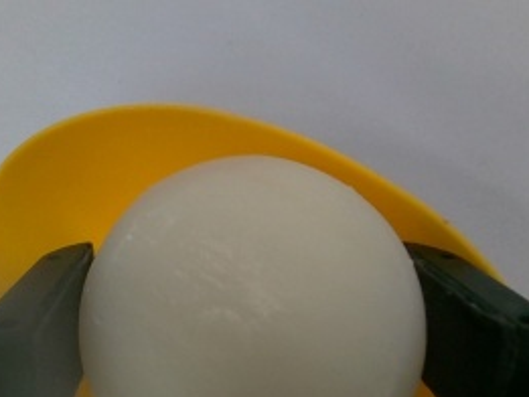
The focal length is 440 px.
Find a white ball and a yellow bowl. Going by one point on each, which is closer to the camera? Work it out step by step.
White ball: pixel (252, 308), depth ≈ 7.2 cm
Yellow bowl: pixel (71, 179), depth ≈ 11.7 cm
Comparison: 7.2 < 11.7
Closer: white ball
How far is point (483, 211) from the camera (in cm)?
13.9
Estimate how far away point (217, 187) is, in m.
0.078
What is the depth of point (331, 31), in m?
0.159
